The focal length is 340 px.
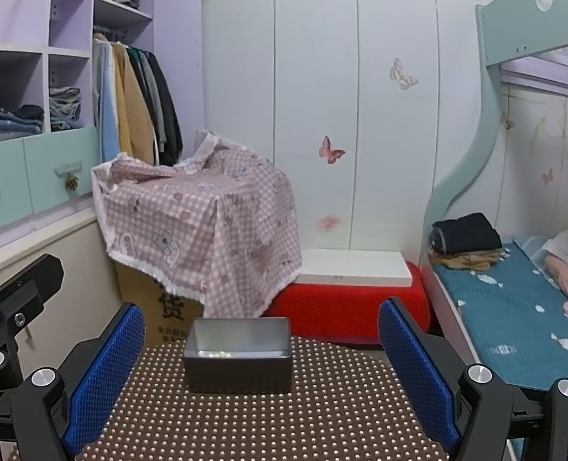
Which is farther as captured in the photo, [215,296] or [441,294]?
[441,294]

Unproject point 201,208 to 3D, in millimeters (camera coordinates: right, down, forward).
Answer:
(-238, -64, 962)

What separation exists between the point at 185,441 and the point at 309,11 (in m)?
1.69

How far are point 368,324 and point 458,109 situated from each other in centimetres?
110.9

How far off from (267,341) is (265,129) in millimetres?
1290

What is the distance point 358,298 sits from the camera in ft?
4.69

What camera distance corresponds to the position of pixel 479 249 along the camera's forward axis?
4.465ft

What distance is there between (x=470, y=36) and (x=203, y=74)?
4.494 feet

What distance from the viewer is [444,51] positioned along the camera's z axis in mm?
1355

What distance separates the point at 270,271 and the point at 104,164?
2.515 ft

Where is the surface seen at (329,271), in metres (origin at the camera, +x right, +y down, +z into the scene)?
(0.204, 0.183, 1.506)

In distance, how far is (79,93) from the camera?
3.443ft

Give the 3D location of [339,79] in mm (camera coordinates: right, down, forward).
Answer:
(270, -708, 1489)

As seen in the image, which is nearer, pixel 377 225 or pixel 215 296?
pixel 215 296

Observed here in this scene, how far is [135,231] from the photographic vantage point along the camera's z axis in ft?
3.39

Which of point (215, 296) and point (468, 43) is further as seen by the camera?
point (468, 43)

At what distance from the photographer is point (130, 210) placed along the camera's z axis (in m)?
1.02

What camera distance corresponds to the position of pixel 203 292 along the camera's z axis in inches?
39.10

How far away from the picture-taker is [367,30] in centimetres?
138.7

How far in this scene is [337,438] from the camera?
35.5 cm

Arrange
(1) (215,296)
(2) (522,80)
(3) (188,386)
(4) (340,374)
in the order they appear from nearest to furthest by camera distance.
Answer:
(3) (188,386) → (4) (340,374) → (1) (215,296) → (2) (522,80)

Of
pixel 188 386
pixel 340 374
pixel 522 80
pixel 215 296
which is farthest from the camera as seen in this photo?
pixel 522 80

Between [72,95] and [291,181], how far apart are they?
42.57 inches
